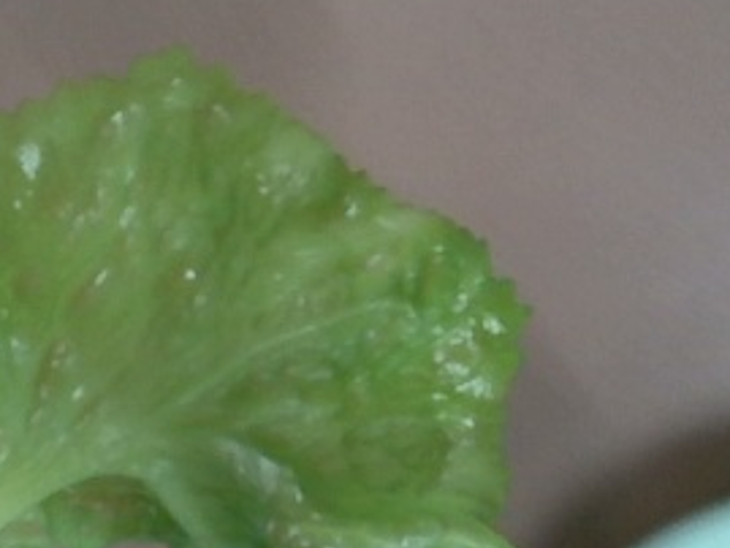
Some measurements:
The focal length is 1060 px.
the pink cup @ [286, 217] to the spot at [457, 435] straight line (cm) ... not in frame
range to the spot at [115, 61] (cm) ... 30.7
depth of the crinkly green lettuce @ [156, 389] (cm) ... 15.2
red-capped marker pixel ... not in this picture
